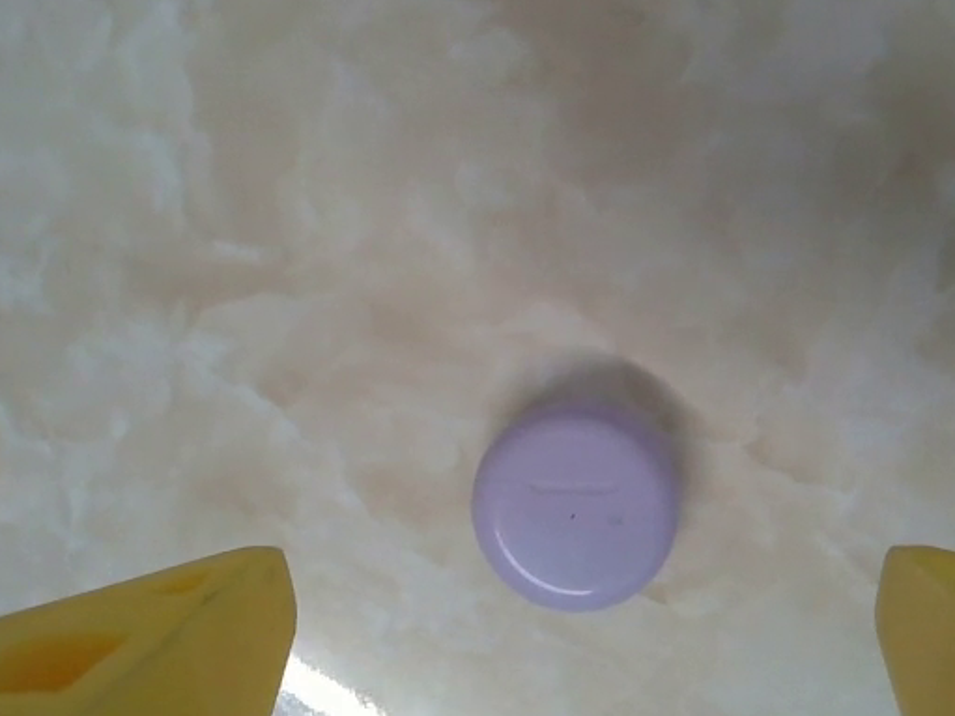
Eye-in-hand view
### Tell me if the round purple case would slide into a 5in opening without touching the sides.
Yes

